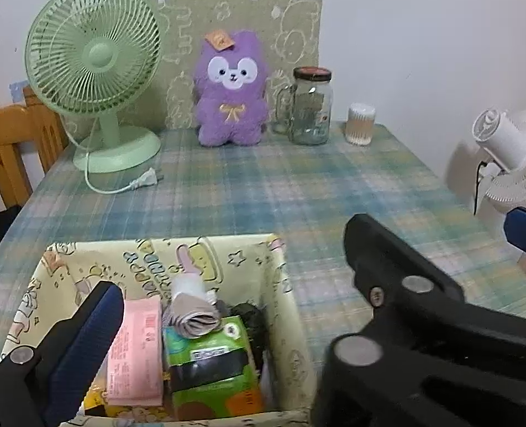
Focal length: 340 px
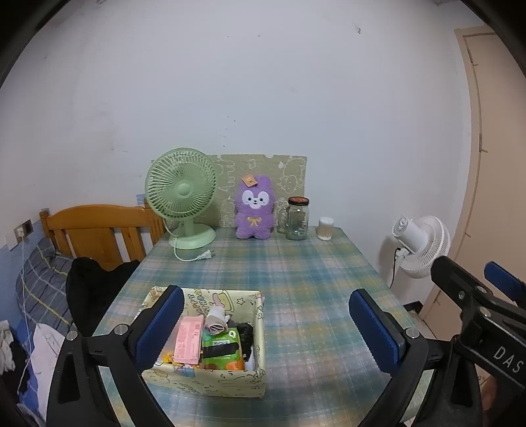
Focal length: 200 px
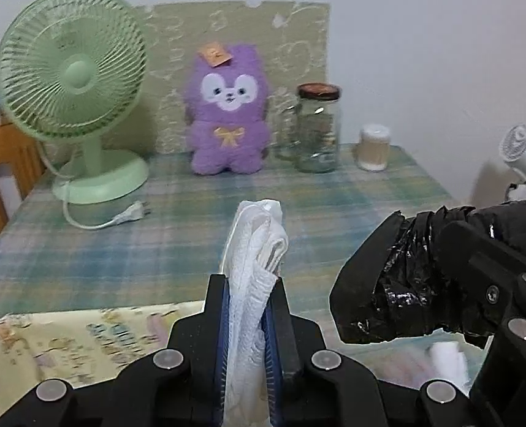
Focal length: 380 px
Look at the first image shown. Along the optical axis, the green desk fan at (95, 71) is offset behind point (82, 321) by thirty-two centimetres.
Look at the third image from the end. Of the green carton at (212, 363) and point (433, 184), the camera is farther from point (433, 184).
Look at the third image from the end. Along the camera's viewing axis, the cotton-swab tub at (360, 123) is sixty-three centimetres out.
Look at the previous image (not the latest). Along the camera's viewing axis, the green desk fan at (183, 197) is fifty-two centimetres out.
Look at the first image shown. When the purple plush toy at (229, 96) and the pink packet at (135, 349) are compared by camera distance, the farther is the purple plush toy.
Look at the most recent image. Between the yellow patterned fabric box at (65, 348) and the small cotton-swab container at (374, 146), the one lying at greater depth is the small cotton-swab container.
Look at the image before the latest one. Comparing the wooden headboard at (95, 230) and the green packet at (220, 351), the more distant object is the wooden headboard.
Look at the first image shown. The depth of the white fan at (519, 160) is sixty-five centimetres.
